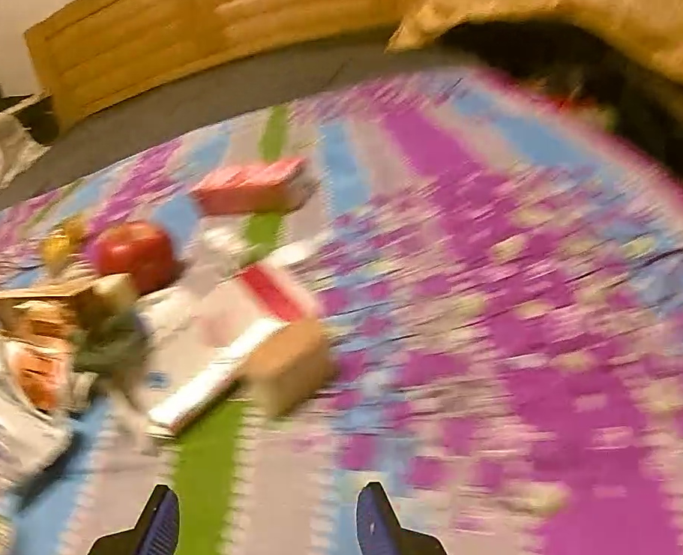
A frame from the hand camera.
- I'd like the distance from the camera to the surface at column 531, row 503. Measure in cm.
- around 18 centimetres
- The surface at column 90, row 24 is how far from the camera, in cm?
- around 151 centimetres
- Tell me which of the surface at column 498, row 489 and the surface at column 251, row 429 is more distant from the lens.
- the surface at column 251, row 429
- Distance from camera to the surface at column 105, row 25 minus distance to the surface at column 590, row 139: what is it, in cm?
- around 104 centimetres
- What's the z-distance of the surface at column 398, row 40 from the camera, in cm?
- around 123 centimetres
